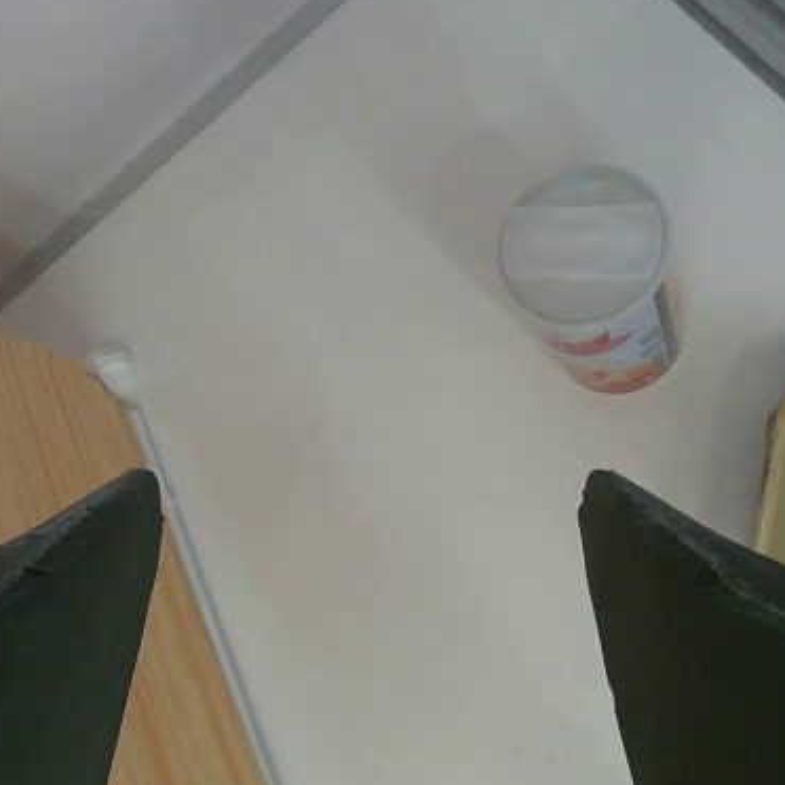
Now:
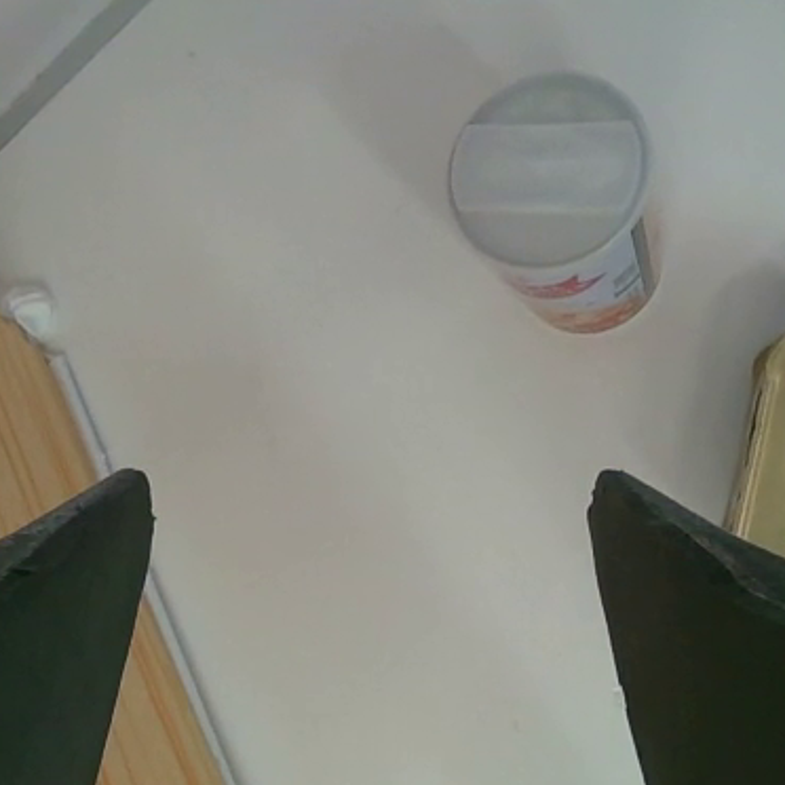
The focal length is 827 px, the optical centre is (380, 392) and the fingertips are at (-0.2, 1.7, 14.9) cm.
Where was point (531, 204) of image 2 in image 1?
[569, 272]
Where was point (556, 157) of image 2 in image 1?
[590, 233]
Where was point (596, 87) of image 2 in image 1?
[624, 177]
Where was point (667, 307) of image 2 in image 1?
[689, 372]
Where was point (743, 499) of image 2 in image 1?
[759, 537]
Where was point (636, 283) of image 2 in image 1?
[660, 346]
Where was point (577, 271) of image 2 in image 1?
[608, 328]
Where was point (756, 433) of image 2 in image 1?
[769, 478]
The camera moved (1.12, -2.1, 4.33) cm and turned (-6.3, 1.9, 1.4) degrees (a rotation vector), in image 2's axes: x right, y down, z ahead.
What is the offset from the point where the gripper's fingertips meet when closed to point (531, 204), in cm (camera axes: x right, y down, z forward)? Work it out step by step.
Same point in image 1: (569, 272)
Lens distortion: small
Without the rotation = (569, 272) rotated by (6.3, -1.9, -1.4) degrees = (540, 174)
Disparity in y = 174 − 204 = -30 px
Pixels from centre = 174 − 392 = -218 px
Depth = (focal length × move down − pixels from centre × move ahead) / disparity = (827 × (-2.1) − (-218) × 4.33) / (-30) = (-1736.7 − (-943.94)) / (-30) = -792.76 / (-30) = 26.4 cm
Right of the camera = (x − centre x) × depth / focal length = (531 − 380) × 26.4 / 827 = 4.8 cm
Down from the camera = (y − centre y) × depth / focal length = (204 − 392) × 26.4 / 827 = -6.0 cm
From the fingertips = (right, down, depth) − fingertips = (4.8, -6.0, 26.4) − (-0.2, 1.7, 14.9) = (5.0, -7.7, 11.5) cm
Between the fingers? no
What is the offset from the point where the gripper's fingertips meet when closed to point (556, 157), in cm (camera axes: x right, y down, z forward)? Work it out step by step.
Same point in image 1: (590, 233)
Lens distortion: small
Without the rotation = (590, 233) rotated by (6.3, -1.9, -1.4) degrees = (561, 133)
Disparity in y = 133 − 157 = -24 px
Pixels from centre = 133 − 392 = -259 px
Depth = (focal length × move down − pixels from centre × move ahead) / disparity = (827 × (-2.1) − (-259) × 4.33) / (-24) = (-1736.7 − (-1121.47)) / (-24) = -615.23 / (-24) = 25.6 cm
Right of the camera = (x − centre x) × depth / focal length = (556 − 380) × 25.6 / 827 = 5.4 cm
Down from the camera = (y − centre y) × depth / focal length = (157 − 392) × 25.6 / 827 = -7.3 cm
From the fingertips = (right, down, depth) − fingertips = (5.4, -7.3, 25.6) − (-0.2, 1.7, 14.9) = (5.6, -9.0, 10.7) cm
Between the fingers? no
